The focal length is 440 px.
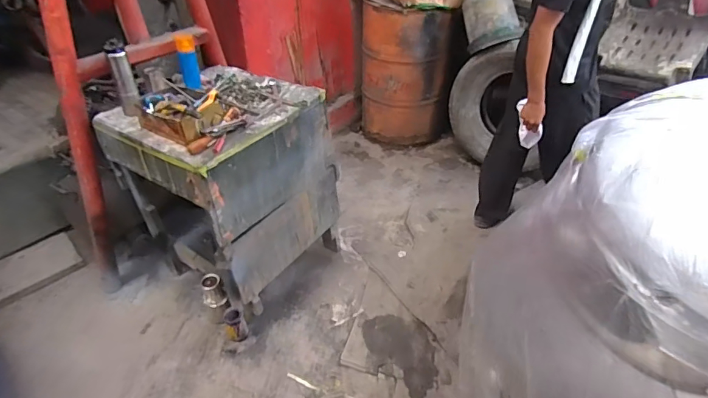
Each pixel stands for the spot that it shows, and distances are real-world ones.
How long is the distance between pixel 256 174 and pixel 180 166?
267mm

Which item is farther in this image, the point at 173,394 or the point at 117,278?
the point at 117,278

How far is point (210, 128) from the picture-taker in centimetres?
146.8

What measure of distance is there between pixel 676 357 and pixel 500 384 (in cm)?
43.4

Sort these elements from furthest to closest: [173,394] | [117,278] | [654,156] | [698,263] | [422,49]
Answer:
1. [422,49]
2. [117,278]
3. [173,394]
4. [654,156]
5. [698,263]

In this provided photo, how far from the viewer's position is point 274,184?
1.675 metres

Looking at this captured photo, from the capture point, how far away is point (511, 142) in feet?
7.231

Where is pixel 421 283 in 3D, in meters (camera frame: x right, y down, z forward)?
(0.310, 0.389, 2.048)

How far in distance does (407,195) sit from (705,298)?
1.948 m

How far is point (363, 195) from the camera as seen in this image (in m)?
2.650

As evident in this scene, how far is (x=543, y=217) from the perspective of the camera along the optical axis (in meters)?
1.175

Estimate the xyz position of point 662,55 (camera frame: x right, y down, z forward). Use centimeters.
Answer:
(127.5, -59.5, 183.5)

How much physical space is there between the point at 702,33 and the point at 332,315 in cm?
190.2

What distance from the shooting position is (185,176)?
1.462 meters

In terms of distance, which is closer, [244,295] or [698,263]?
[698,263]

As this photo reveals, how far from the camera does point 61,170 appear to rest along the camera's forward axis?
209.0 centimetres

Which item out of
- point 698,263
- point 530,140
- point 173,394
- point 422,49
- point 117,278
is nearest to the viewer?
point 698,263

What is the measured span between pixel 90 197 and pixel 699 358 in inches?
81.06

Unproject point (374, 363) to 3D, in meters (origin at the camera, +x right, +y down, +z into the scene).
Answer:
(0.079, 0.636, 1.715)

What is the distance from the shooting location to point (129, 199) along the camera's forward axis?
2.052m

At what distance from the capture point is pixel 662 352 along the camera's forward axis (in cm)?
75.0

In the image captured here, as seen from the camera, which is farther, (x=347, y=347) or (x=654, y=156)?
(x=347, y=347)

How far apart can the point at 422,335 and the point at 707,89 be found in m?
1.283
